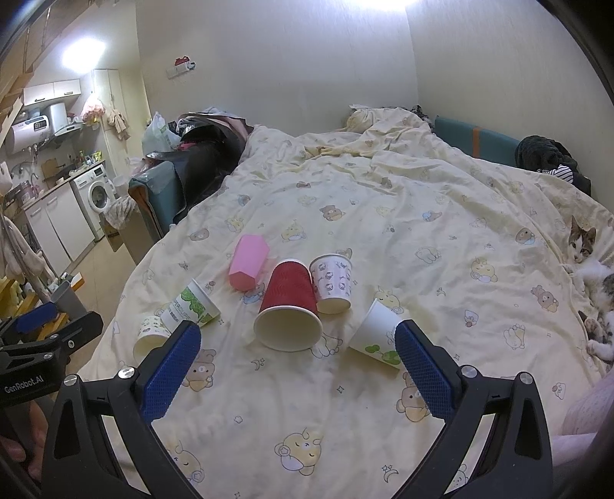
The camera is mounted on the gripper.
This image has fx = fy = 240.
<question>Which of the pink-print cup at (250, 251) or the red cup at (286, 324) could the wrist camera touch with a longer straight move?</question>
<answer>The pink-print cup.</answer>
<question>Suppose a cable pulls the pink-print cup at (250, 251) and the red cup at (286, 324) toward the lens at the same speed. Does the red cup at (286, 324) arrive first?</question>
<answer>Yes.</answer>
